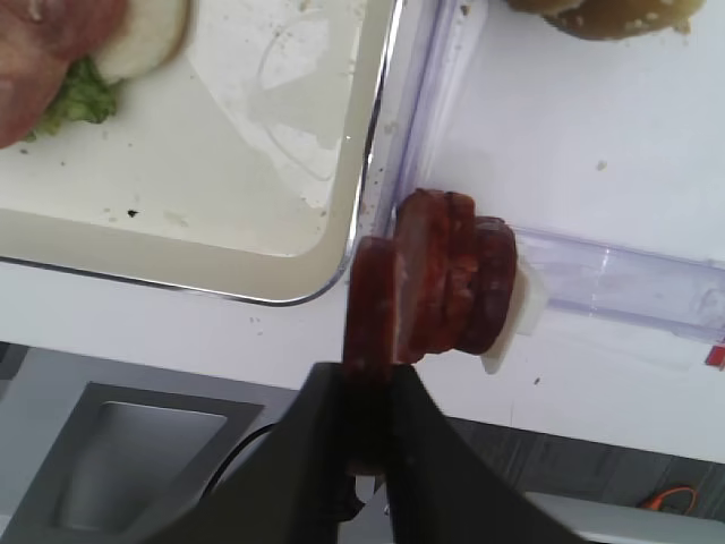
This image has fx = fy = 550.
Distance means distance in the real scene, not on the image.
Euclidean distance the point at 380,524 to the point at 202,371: 18 cm
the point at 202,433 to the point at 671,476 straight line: 105 cm
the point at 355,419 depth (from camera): 11 cm
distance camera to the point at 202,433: 48 cm
